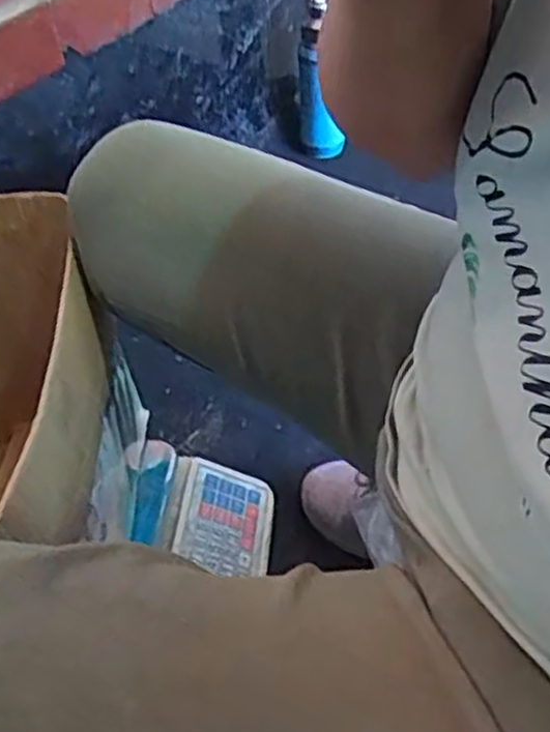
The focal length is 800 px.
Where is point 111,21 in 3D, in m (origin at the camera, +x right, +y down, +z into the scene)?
(-0.181, -0.381, 0.876)

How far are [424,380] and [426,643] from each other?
0.372 feet

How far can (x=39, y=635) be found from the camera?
285 mm

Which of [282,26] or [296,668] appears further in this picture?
[282,26]

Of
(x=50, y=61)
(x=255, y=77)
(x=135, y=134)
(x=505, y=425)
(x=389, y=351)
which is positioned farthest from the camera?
(x=255, y=77)

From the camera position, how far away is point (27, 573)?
0.984 ft

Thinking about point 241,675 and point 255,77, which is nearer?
point 241,675

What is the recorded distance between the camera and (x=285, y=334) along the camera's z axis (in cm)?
50.5

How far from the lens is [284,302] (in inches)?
19.83

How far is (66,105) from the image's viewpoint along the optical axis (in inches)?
37.00

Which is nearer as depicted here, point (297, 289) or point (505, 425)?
point (505, 425)

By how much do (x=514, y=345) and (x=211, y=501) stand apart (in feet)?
1.79

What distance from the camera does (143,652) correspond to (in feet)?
0.95

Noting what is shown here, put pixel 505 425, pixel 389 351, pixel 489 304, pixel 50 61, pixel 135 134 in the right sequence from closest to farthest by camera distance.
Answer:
pixel 505 425, pixel 489 304, pixel 389 351, pixel 135 134, pixel 50 61

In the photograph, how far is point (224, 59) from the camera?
1122mm

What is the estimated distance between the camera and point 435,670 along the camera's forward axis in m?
0.30

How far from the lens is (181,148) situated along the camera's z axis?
0.54m

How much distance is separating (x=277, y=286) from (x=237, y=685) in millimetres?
271

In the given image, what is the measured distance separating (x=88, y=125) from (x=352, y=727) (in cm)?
84.3

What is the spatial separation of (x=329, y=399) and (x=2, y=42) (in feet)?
1.77

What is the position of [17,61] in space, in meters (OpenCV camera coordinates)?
(-0.261, -0.308, 0.805)

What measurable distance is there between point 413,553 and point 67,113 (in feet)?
2.51

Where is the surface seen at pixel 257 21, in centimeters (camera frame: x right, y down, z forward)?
(-2.5, -49.8, 114.1)
